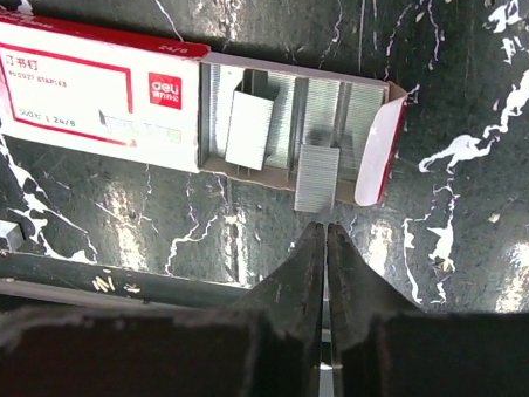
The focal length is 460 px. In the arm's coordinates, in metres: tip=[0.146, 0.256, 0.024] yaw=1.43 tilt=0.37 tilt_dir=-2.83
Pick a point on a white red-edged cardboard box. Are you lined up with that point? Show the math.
White red-edged cardboard box: at (82, 87)
Spot straight below the gripper: (334, 207)
Gap right in the image ≈ -0.073 m
Gap up in the image ≈ 0.047 m
Image right, in the arm's axes = (cos(yaw), sin(yaw)) = (cos(1.43), sin(1.43)) = (0.140, 0.990)
Image up, in the arm's axes = (-sin(yaw), cos(yaw)) = (-0.990, 0.140)
Move = gap right · image right + gap up · image up = -0.073 · (0.140, 0.990) + 0.047 · (-0.990, 0.140) = (-0.057, -0.066) m
Goal = tip + move = (0.146, 0.256) + (-0.057, -0.066) = (0.089, 0.190) m
Length of the move = √((-0.057)² + (-0.066)²) = 0.087 m
Lined up (within 0.02 m)? 0.087 ≥ 0.02, so no
